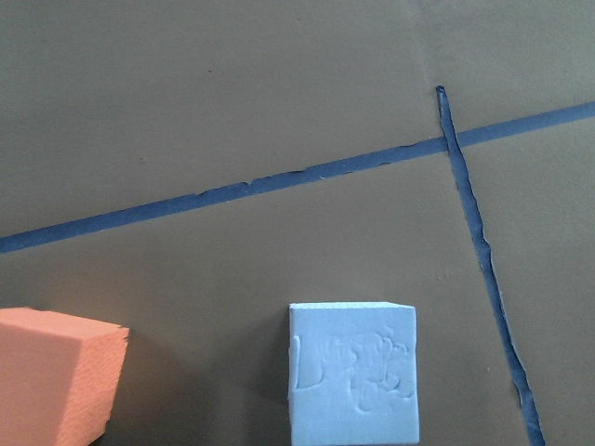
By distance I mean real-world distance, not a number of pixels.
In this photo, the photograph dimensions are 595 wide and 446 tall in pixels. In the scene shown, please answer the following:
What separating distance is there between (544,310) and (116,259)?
0.864 feet

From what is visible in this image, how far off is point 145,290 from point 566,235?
26.4cm

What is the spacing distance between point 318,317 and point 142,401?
12.5 centimetres

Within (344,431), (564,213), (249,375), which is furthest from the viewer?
(564,213)

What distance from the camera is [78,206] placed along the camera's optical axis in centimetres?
26.3

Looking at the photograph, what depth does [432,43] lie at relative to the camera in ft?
0.939

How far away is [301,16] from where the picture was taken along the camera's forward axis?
0.285m

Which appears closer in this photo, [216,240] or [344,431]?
[344,431]

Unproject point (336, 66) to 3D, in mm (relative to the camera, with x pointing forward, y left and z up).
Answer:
(281, -25, 104)

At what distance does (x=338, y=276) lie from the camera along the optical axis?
0.264m

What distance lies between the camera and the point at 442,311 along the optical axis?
26.4 centimetres

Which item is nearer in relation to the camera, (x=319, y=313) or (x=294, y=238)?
(x=319, y=313)

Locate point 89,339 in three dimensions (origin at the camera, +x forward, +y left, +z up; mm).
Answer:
(204, 98, -54)

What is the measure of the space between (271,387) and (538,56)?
276 millimetres

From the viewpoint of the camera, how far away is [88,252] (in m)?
0.260

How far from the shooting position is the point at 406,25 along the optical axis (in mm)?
287

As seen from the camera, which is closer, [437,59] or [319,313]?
[319,313]

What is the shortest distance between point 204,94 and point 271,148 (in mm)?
56

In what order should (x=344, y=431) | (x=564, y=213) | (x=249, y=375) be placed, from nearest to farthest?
(x=344, y=431)
(x=249, y=375)
(x=564, y=213)

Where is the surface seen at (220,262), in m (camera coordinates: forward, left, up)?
(0.262, 0.047, -0.022)

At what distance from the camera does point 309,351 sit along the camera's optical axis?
7.74 inches

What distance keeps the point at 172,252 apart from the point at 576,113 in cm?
27.6

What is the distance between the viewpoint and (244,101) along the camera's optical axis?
276 mm
